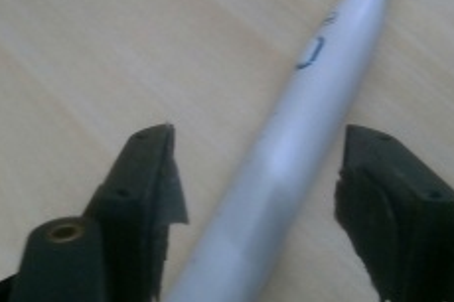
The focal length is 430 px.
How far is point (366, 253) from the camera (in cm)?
8.7
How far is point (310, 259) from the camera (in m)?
0.151
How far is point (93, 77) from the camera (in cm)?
18.3
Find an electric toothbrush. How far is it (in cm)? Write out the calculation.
Location: (295, 158)
Opposite edges: (278, 101), (337, 130)
Apparent size = sqrt((337 - 278)^2 + (130 - 101)^2) = 66 px
Physical size: about 2.4 cm
Distance from the camera = focal length * physical size / apparent size = 430 * 2.4 / 66 = 15.6 cm
